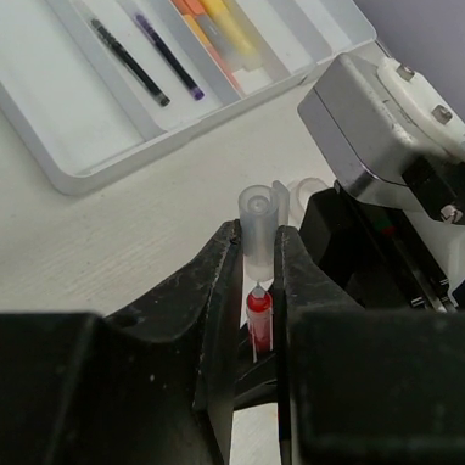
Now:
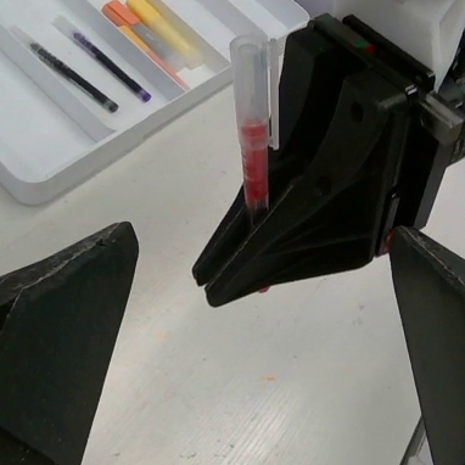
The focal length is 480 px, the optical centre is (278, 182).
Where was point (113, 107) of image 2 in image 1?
[165, 101]
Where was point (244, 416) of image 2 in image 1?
[245, 450]
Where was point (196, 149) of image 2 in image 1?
[240, 158]
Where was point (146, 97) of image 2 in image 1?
[199, 96]
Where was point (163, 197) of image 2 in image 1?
[200, 206]
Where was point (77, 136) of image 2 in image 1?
[125, 130]
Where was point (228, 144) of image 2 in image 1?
[272, 158]
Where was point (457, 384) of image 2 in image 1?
on the gripper
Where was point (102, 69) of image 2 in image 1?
[159, 58]
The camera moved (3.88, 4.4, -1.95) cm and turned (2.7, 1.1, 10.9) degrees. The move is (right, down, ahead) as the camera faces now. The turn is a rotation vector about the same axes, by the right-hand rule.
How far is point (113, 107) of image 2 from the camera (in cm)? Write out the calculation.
Match in image 1: (165, 101)
Lens distortion: small
Without the rotation = (165, 101) rotated by (-2.7, -1.1, -10.9) degrees = (145, 147)
Shift in y = 147 - 107 = 40 px
Pixels from centre = 147 - 182 = -35 px
Depth = (focal length × move down - pixels from centre × move ahead) / shift = (480 × 4.4 - (-35) × (-1.95)) / 40 = (2112 - 68.25) / 40 = 2043.75 / 40 = 51.1 cm
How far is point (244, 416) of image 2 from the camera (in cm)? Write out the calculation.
Match in image 1: (245, 450)
Lens distortion: small
Without the rotation = (245, 450) rotated by (-2.7, -1.1, -10.9) degrees = (290, 483)
Shift in y = 483 - 416 = 67 px
Pixels from centre = 483 - 182 = 301 px
Depth = (focal length × move down - pixels from centre × move ahead) / shift = (480 × 4.4 - 301 × (-1.95)) / 67 = (2112 - (-586.95)) / 67 = 2698.95 / 67 = 40.3 cm
